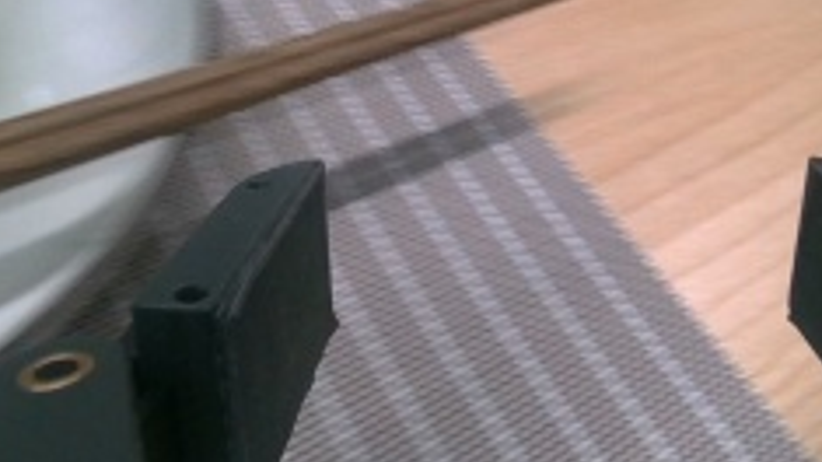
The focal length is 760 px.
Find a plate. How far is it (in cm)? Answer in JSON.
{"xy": [5, 288], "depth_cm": 14.3}
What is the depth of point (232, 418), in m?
0.07
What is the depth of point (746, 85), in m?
0.21
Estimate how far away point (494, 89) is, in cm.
19.9
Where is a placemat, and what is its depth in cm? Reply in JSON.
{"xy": [512, 379], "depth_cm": 15.2}
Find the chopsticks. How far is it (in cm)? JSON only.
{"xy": [141, 106], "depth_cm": 14.0}
